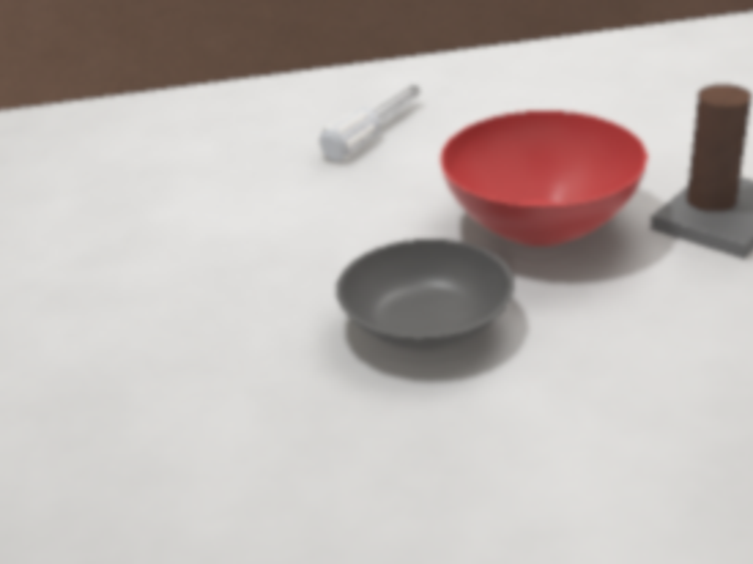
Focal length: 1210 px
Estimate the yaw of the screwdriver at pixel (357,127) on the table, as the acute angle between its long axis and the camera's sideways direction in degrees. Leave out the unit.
54
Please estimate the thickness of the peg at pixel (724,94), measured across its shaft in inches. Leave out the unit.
1.1
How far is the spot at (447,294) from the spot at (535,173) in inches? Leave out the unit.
4.9
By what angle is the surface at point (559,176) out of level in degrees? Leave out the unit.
43
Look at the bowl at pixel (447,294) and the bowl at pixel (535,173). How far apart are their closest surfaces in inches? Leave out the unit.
0.7
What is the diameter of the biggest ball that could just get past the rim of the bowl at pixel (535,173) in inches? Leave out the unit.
4.3
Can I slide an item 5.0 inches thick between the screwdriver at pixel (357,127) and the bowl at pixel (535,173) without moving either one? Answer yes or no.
no
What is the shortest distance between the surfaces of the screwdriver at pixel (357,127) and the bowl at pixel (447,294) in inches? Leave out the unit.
5.4
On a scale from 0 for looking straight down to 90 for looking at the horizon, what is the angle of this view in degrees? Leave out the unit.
57
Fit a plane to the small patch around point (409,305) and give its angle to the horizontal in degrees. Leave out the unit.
1
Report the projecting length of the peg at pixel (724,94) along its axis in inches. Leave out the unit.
2.5
